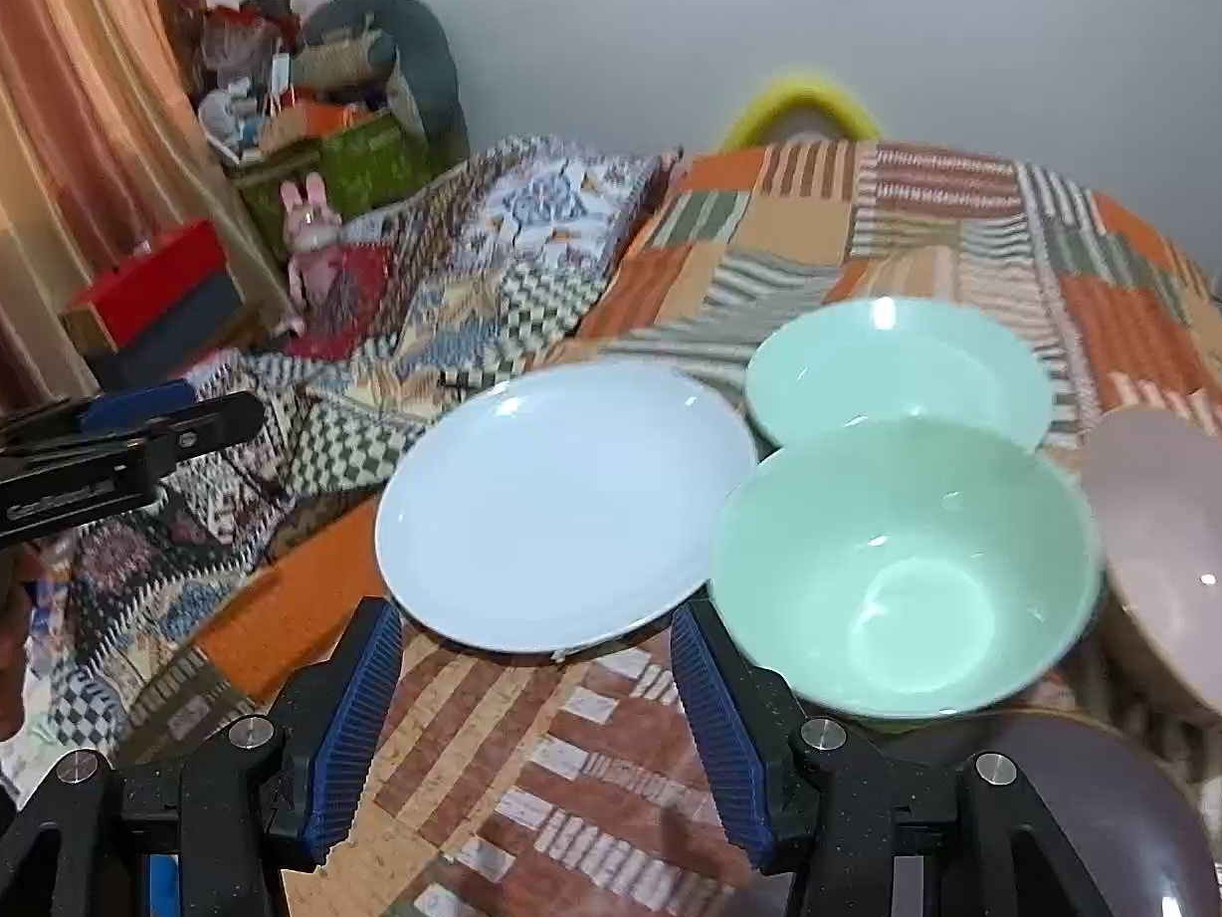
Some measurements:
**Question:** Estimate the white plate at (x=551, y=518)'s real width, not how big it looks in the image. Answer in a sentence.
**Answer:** I'd put it at 0.194 meters.

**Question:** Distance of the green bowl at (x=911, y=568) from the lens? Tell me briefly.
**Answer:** Close to 0.223 meters.

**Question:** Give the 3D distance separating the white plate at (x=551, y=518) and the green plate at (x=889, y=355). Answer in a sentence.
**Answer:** It comes to 0.230 meters.

